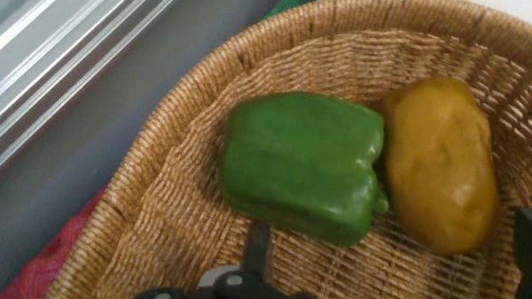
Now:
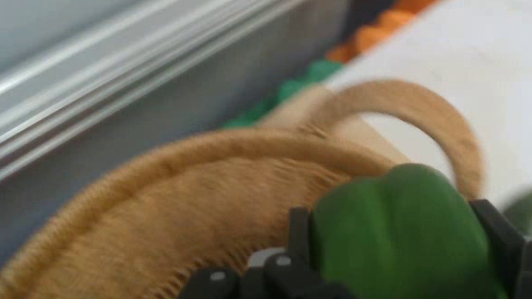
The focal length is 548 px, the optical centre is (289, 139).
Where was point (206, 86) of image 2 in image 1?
out of view
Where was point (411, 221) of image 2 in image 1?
out of view
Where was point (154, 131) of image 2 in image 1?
[185, 45]
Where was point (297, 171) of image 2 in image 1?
[379, 42]
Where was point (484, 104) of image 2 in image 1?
out of view
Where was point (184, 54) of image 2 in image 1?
out of view
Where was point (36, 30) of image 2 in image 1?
out of view
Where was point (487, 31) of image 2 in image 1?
out of view
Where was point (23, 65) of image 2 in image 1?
out of view
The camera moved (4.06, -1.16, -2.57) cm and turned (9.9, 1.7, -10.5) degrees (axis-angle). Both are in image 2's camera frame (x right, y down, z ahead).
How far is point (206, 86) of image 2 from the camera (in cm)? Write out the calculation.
Same point in image 1: out of view, so can't triangulate
Depth by eye ≈ 77.1 cm
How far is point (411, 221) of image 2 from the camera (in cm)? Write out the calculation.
Same point in image 1: out of view, so can't triangulate
Depth by eye ≈ 15.9 cm
